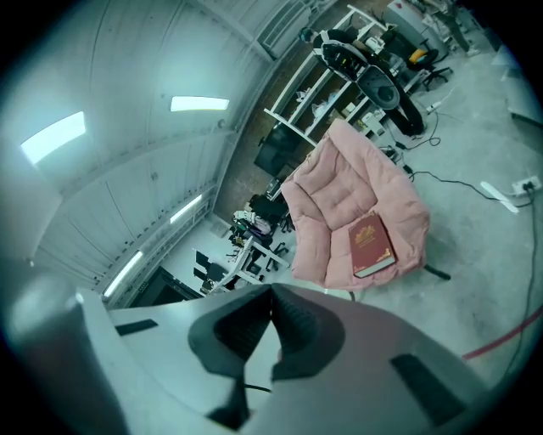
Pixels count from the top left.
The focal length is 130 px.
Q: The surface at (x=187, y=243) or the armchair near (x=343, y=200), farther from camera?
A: The surface at (x=187, y=243) is the more distant one.
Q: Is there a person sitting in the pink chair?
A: No, nobody is sitting there.
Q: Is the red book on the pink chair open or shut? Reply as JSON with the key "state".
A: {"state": "shut"}
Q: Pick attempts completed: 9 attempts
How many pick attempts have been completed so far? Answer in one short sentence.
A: 9 pick attempts have been completed.
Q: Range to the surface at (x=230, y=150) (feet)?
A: That's 11.1 ft.
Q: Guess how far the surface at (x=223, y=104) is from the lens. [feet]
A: Roughly 5.6 ft.
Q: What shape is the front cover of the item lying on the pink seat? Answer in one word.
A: Rectangular
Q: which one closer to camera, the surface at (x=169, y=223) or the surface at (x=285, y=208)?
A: Should be the surface at (x=285, y=208).
